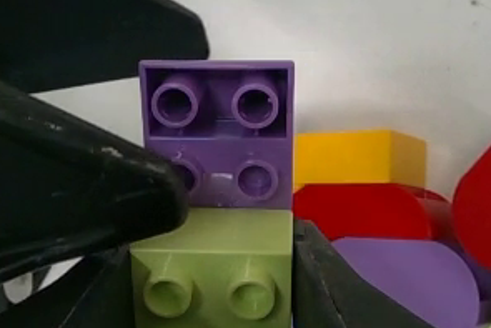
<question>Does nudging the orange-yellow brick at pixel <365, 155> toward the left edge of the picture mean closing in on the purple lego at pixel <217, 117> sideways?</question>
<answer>Yes.</answer>
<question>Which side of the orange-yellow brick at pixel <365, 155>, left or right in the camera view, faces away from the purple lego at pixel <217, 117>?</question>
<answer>Right.</answer>
